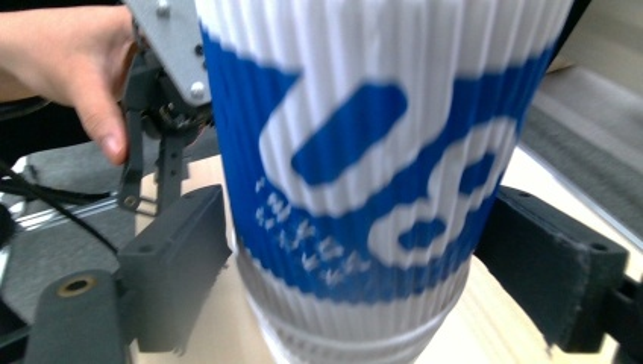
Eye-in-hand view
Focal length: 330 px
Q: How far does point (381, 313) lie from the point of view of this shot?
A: I'd estimate 0.07 metres.
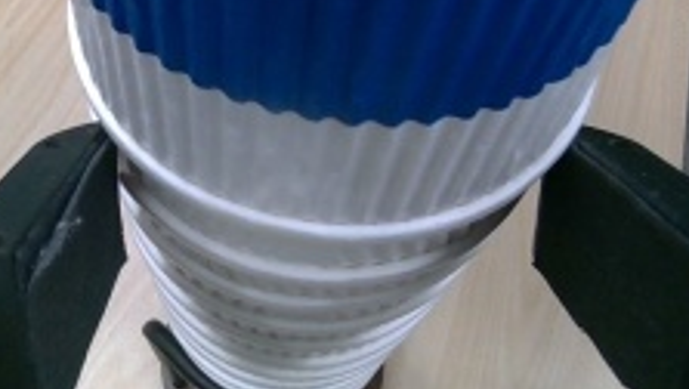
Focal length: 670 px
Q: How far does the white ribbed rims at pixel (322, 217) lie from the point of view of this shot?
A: I'd estimate 0.08 metres.
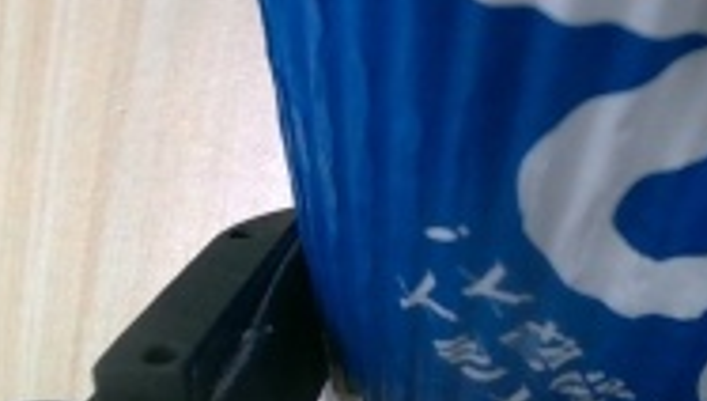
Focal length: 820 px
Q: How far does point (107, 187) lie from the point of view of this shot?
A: I'd estimate 0.19 metres.
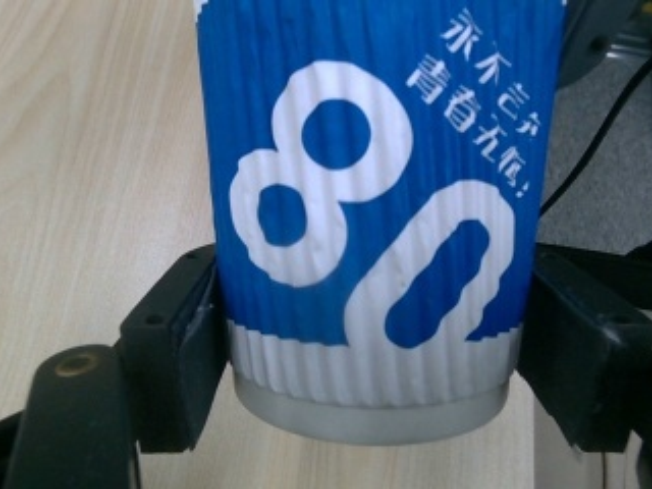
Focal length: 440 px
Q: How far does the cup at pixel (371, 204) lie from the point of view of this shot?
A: I'd estimate 0.06 metres.
